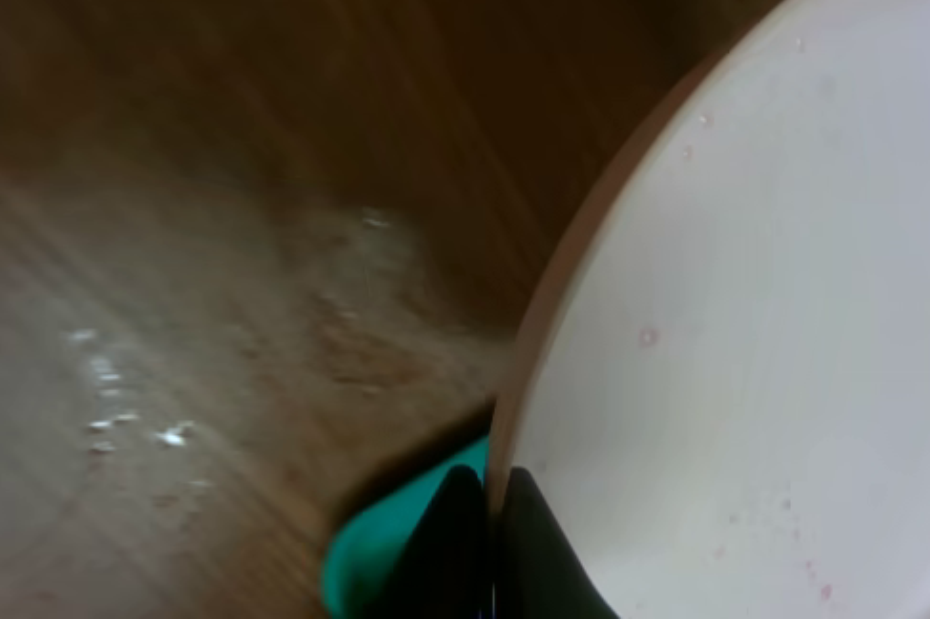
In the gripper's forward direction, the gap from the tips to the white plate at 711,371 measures 1.2 centimeters.
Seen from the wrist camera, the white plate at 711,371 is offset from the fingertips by 3.7 centimeters to the right.
